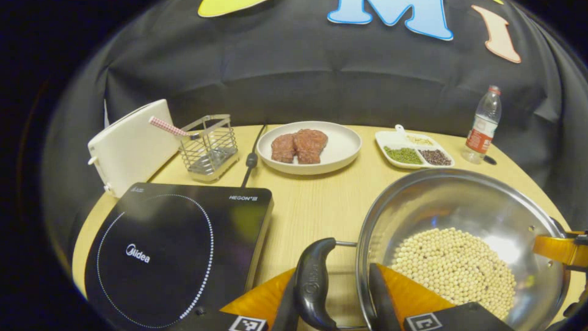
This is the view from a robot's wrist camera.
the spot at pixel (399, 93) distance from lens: 17.3 inches
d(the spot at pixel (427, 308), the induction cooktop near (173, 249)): 9.1 inches
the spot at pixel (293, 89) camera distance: 19.8 inches
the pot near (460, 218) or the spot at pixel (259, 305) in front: the spot at pixel (259, 305)
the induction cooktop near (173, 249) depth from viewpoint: 6.5 inches
